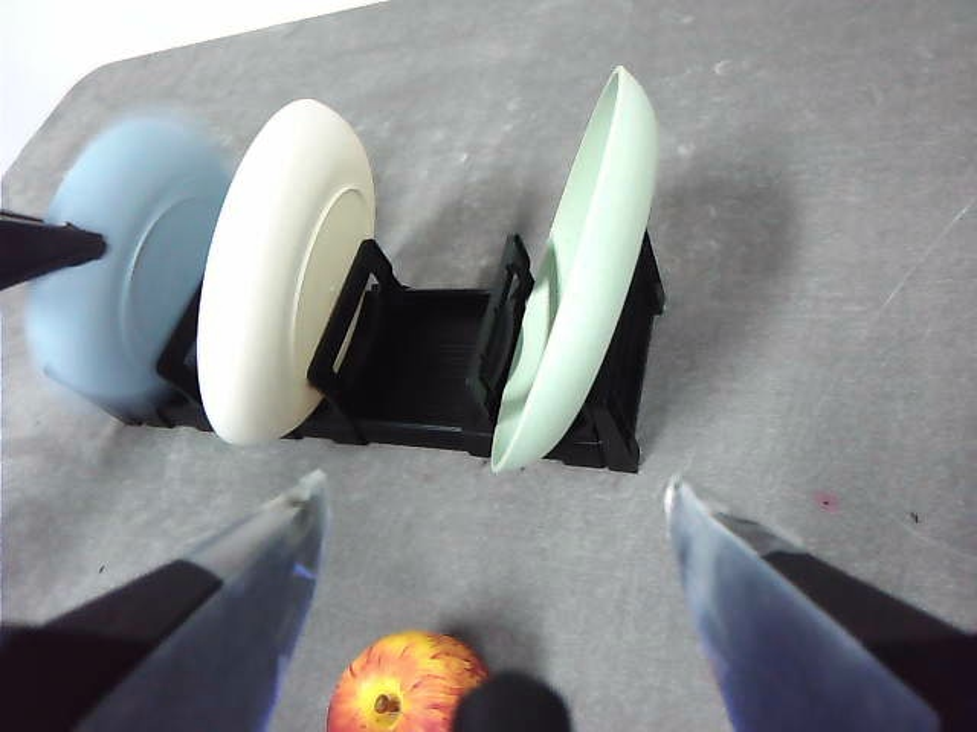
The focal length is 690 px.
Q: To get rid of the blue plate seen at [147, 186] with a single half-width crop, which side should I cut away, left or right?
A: left
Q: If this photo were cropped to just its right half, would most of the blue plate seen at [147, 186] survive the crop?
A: no
